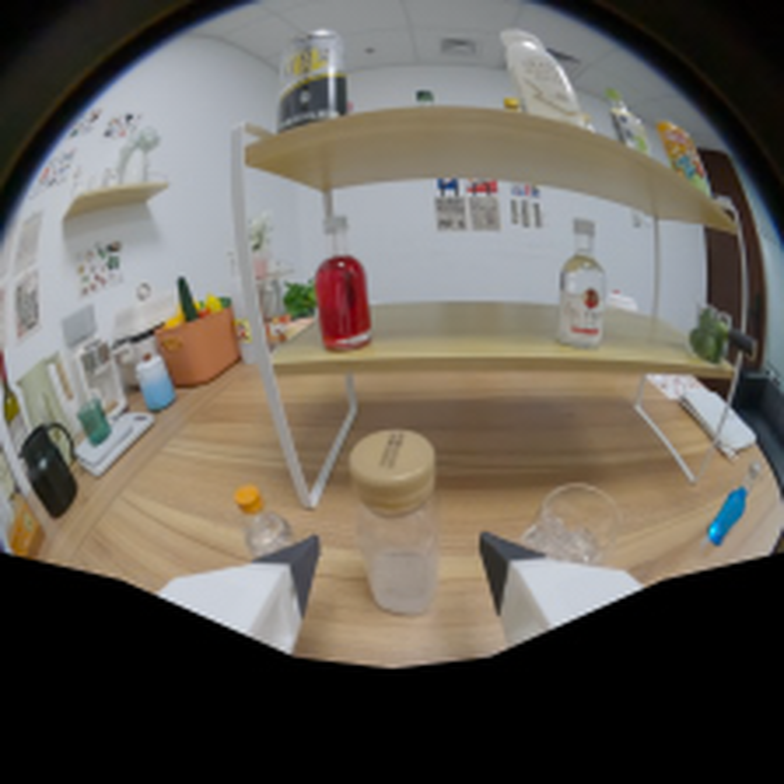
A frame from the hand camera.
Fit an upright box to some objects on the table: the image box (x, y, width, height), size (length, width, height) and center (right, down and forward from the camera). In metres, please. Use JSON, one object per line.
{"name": "clear jar with tan lid", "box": [350, 430, 88, 186], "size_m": [0.040, 0.037, 0.144], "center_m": [0.006, 0.095, 0.162]}

